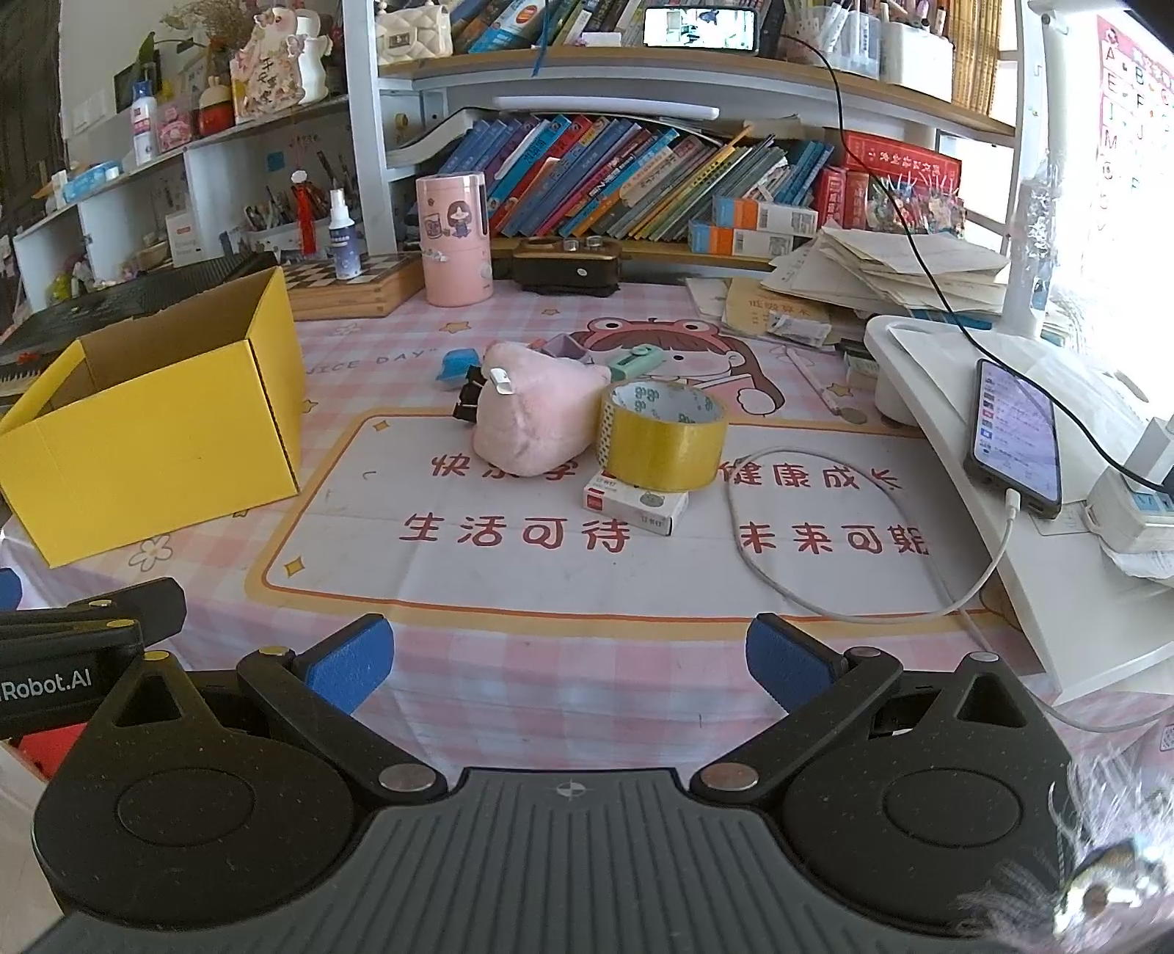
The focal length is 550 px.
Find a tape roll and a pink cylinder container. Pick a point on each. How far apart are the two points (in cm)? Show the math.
Tape roll: pixel (662, 435), depth ≈ 30.6 cm
Pink cylinder container: pixel (454, 220), depth ≈ 56.8 cm
Difference in the image plane ≈ 33.1 cm
Depth difference = 56.8 - 30.6 = 26.2 cm
Total distance = √(difference in the image plane² + depth difference²) = √(33.1² + 26.2²) = 42.2 cm
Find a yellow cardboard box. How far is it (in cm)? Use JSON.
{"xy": [165, 422], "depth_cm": 27.4}
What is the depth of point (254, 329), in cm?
29.5
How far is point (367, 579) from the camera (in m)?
0.288
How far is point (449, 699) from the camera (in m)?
0.263
